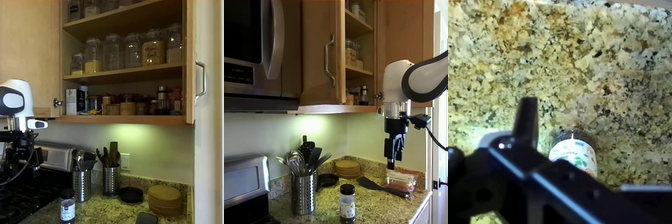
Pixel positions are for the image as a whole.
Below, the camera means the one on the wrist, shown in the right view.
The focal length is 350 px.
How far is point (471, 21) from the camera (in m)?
0.454
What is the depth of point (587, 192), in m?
0.086
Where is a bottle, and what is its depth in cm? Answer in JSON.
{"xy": [573, 152], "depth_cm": 45.3}
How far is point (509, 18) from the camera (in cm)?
45.1
